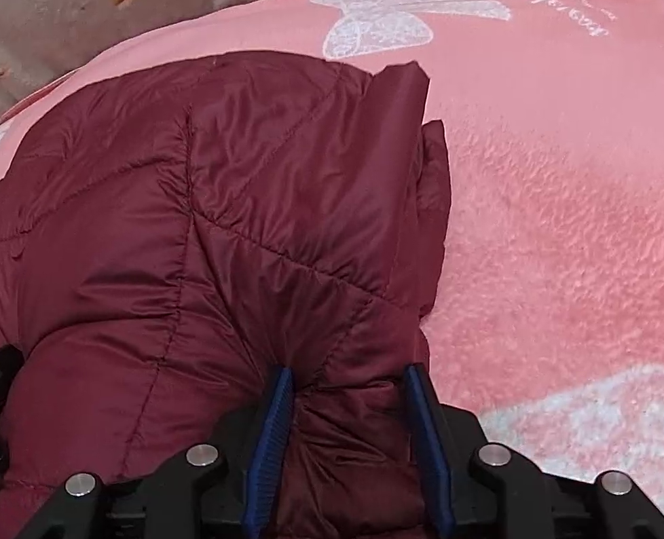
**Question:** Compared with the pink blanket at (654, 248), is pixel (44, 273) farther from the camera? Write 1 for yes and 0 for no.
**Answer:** 0

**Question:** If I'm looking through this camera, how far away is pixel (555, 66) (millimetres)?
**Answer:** 277mm

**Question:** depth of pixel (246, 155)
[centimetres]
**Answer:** 13.3cm

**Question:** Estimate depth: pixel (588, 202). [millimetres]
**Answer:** 178mm

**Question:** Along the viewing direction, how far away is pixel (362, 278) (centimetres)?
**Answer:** 11.5cm

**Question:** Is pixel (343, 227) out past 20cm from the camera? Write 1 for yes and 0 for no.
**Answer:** 0

